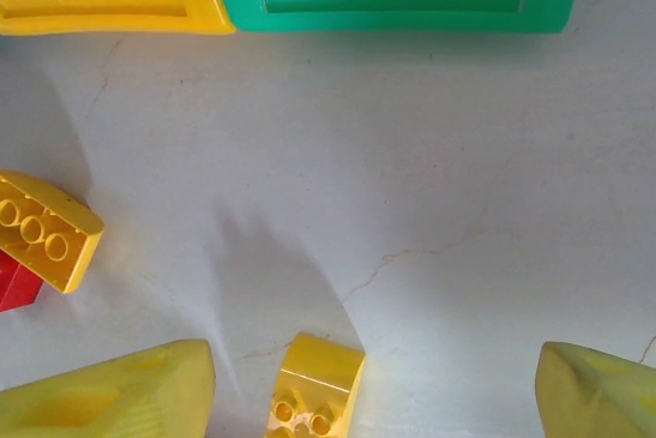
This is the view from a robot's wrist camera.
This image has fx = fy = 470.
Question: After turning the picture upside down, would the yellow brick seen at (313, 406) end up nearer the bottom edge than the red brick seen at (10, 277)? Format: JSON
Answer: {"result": "no"}

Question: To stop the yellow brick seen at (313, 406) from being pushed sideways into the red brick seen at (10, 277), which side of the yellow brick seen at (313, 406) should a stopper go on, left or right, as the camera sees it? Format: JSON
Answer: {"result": "left"}

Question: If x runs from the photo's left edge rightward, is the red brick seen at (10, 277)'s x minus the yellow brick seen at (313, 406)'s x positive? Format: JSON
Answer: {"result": "no"}

